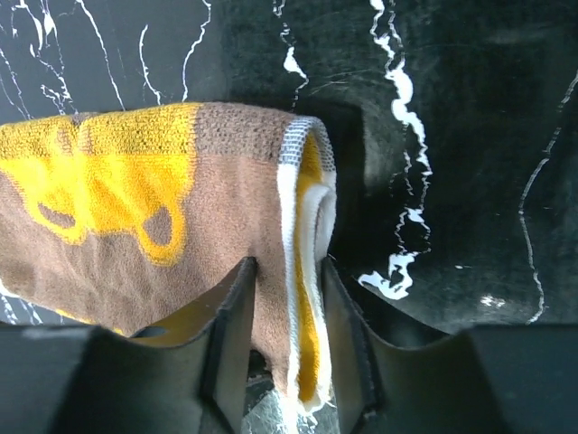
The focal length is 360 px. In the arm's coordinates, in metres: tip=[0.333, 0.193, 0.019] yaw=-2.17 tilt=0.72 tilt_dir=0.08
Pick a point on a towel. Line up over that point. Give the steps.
Towel: at (131, 210)
Spot straight below the gripper: (288, 266)
Error right in the picture ≈ -0.091 m
Error up in the picture ≈ 0.013 m
Picture right, in the arm's axes = (cos(yaw), sin(yaw)) = (cos(-2.17), sin(-2.17)) = (-0.564, -0.826)
Picture up, in the arm's axes = (-sin(yaw), cos(yaw)) = (0.826, -0.564)
Move = error right * picture right + error up * picture up = -0.091 * (-0.564, -0.826) + 0.013 * (0.826, -0.564) = (0.062, 0.068) m
Target = tip + move = (0.333, 0.193) + (0.062, 0.068) = (0.395, 0.261) m
Distance to move = sqrt(0.062^2 + 0.068^2) = 0.092 m
Lined up already (within 0.02 m)? 0.092 >= 0.02, so no
